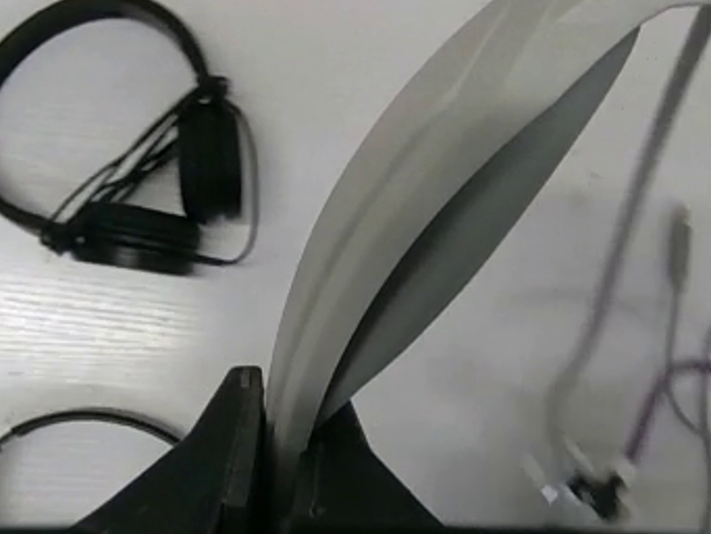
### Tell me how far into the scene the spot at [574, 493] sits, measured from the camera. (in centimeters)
51.5

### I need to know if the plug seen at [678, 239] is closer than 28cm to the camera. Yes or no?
no

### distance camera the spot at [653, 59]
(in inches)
21.6

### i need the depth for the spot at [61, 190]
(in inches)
18.7

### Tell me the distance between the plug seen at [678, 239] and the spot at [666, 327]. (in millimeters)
58

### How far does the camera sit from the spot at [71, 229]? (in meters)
0.430

